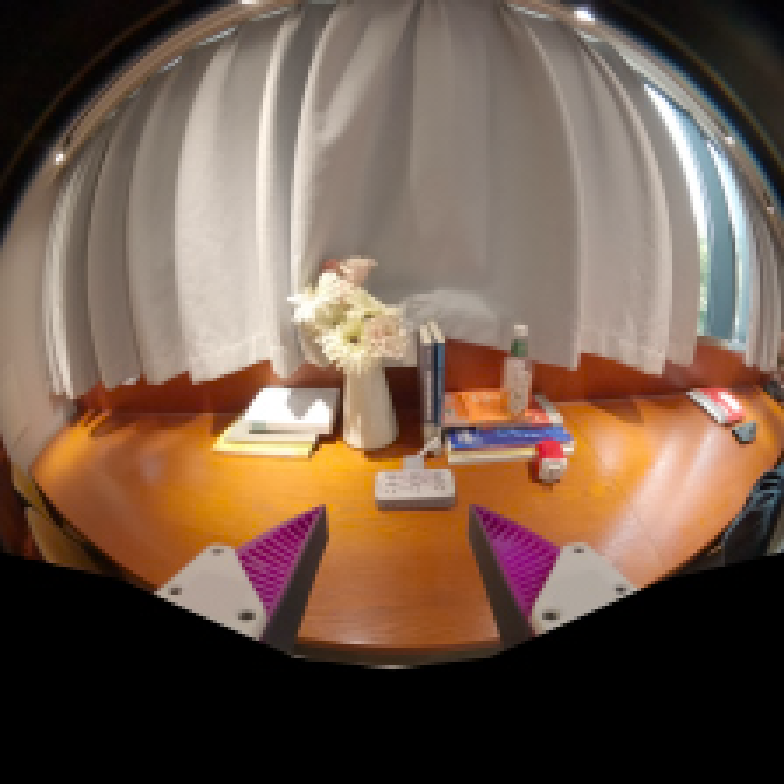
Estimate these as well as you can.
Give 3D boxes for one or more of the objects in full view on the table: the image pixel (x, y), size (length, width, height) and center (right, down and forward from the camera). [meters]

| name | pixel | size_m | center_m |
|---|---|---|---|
| white power strip | [404, 488] | [0.137, 0.065, 0.035] | [0.040, 0.178, 0.521] |

